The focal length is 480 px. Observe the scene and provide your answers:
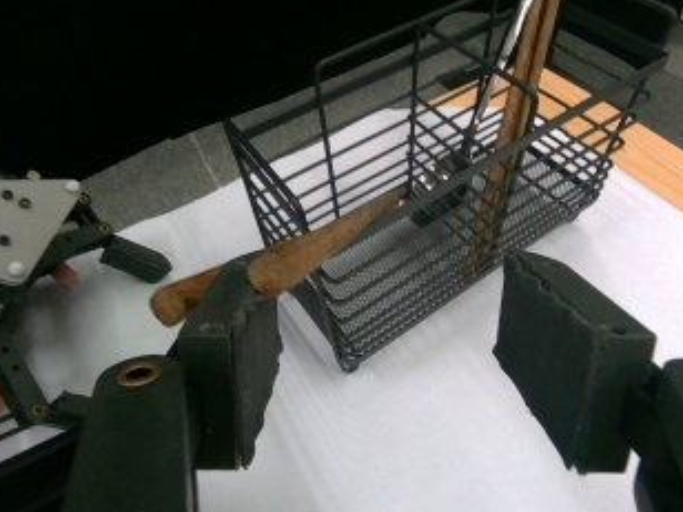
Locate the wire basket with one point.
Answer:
(455, 182)

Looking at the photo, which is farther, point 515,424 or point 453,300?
point 453,300

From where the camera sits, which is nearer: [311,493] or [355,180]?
[311,493]

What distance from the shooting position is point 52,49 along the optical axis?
954 mm

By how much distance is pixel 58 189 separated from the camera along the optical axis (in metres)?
0.224

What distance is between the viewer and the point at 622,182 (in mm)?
353

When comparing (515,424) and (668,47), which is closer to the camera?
(515,424)

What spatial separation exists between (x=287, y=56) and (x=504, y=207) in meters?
1.099

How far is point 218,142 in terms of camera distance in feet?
4.429

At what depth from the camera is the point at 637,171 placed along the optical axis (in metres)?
0.386

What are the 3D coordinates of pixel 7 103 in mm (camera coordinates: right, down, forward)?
(-682, -313, 986)

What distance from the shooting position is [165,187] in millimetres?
1275

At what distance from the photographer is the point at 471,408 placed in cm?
26.2

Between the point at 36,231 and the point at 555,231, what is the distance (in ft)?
1.003

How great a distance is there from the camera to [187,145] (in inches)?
53.36

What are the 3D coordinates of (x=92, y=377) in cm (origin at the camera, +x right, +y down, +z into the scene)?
(-15.0, 7.3, 28.9)

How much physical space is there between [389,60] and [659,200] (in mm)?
1131
